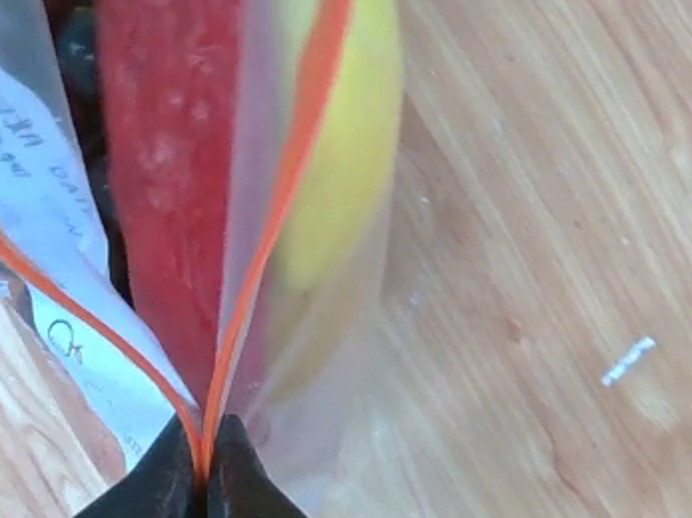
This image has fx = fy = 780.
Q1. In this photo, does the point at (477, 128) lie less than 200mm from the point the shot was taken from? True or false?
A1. false

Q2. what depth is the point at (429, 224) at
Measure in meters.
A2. Depth: 0.317m.

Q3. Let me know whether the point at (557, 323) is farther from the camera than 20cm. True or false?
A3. true

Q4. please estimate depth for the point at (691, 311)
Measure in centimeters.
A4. 33.0cm, roughly.

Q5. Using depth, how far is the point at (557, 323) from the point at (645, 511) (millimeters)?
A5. About 86mm, straight-line.

